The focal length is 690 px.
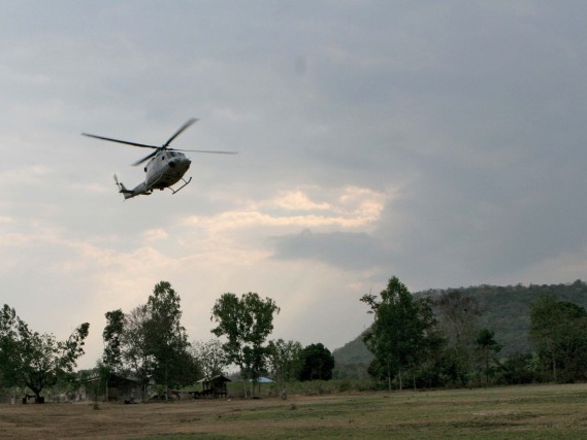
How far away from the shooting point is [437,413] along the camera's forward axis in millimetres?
32863

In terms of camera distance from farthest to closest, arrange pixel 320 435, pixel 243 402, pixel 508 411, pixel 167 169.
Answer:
pixel 243 402 > pixel 167 169 > pixel 508 411 > pixel 320 435

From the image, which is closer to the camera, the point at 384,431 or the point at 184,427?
the point at 384,431

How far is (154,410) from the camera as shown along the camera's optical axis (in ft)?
195

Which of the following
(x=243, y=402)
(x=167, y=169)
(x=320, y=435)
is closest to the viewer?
(x=320, y=435)

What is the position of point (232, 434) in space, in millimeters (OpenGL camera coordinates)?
(-2426, -8544, -27256)

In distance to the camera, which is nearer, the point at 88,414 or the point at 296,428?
the point at 296,428

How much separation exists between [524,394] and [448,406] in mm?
13938

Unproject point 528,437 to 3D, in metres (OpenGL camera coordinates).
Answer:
(7.05, -6.53, -20.63)

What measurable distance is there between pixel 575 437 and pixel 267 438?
1027 cm

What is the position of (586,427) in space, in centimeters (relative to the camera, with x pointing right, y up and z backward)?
(953, -674, -2239)

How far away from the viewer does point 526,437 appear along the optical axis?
67.8 feet

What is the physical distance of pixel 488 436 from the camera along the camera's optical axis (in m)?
21.6

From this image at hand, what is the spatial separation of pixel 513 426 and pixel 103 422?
2583 cm

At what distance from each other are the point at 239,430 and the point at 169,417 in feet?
52.7

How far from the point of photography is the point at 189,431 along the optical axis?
2981 cm

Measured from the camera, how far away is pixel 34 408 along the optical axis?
74.1 meters

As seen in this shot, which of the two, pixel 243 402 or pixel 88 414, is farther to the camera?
pixel 243 402

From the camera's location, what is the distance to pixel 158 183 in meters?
40.5

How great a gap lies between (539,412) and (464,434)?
8406 millimetres

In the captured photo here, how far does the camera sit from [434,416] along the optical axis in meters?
30.9

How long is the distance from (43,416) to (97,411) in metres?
10.5

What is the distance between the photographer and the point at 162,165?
130 feet
